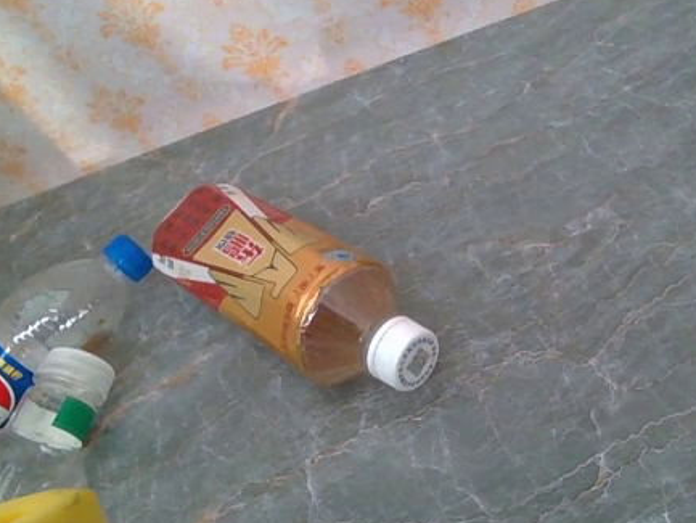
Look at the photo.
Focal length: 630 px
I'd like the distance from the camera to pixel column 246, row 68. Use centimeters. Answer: 53.4 cm
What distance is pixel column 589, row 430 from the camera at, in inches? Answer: 9.9 in
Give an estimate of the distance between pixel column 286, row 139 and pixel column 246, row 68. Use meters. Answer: 0.084 m
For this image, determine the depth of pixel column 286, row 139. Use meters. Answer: 0.494 m
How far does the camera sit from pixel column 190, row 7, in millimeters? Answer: 498 mm
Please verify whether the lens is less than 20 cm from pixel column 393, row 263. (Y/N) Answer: N
